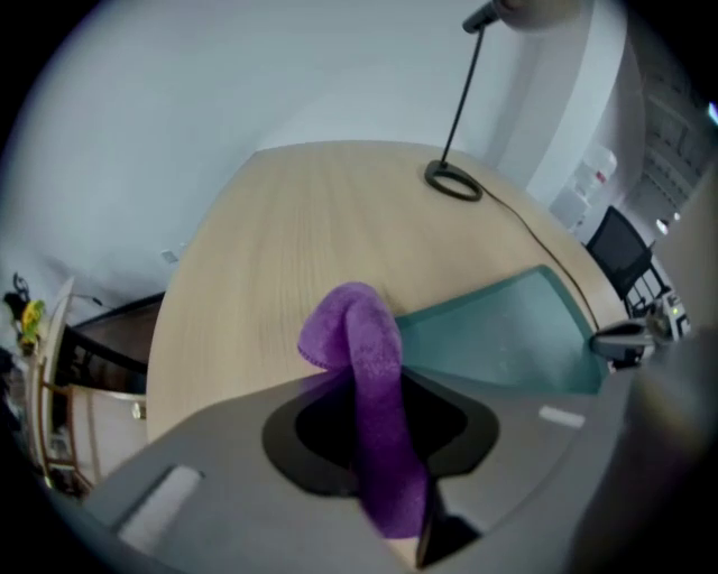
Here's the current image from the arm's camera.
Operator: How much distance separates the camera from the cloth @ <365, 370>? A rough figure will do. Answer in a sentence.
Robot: In this image, the depth of the cloth @ <365, 370> is roughly 4 inches.
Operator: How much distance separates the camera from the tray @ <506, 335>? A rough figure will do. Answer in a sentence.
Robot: In this image, the depth of the tray @ <506, 335> is roughly 6 inches.
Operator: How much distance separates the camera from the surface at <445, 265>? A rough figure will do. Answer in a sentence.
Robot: In this image, the depth of the surface at <445, 265> is roughly 8 inches.
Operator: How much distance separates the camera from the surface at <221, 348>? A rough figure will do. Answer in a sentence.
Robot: In this image, the depth of the surface at <221, 348> is roughly 5 inches.
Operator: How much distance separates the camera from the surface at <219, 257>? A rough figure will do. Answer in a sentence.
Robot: In this image, the depth of the surface at <219, 257> is roughly 7 inches.
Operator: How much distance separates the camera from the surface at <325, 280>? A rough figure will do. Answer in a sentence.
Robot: In this image, the depth of the surface at <325, 280> is roughly 7 inches.
